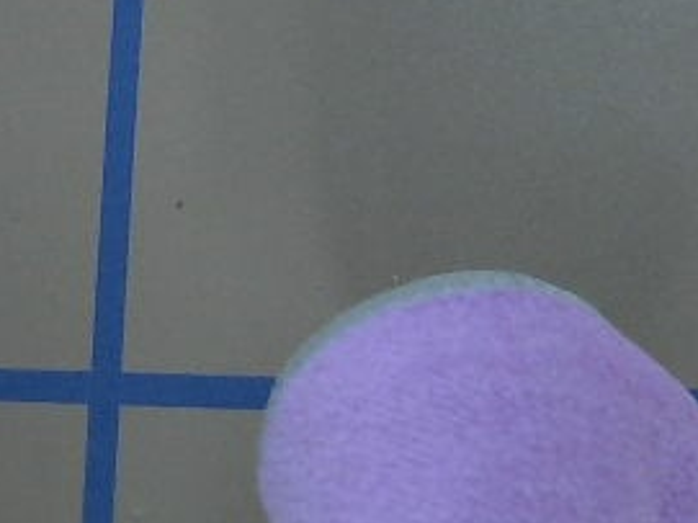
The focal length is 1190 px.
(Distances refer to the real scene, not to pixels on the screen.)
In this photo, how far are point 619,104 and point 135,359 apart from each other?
0.538 feet

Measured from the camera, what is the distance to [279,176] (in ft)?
1.188

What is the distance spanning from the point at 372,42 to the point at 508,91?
1.74 inches

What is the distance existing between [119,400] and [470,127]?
0.135 metres

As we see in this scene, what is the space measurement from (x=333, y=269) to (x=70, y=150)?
93 mm

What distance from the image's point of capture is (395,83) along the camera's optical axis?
0.357 m

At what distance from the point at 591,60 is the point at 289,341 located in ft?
0.399

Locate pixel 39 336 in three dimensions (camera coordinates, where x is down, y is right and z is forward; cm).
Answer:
(2.3, -9.6, 37.2)

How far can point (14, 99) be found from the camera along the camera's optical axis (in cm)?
38.1

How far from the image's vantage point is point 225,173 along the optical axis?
36.6cm

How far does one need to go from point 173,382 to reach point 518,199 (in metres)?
0.118

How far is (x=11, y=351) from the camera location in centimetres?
37.4

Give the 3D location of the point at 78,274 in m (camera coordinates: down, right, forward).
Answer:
(0.004, -0.084, 0.372)

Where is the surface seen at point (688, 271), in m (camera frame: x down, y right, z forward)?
(0.003, 0.096, 0.337)

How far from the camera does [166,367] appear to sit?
36.4 cm

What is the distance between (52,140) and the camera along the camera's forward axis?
37.7 centimetres

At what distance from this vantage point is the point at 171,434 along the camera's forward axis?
1.188ft

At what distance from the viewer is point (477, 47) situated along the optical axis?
35.4 cm
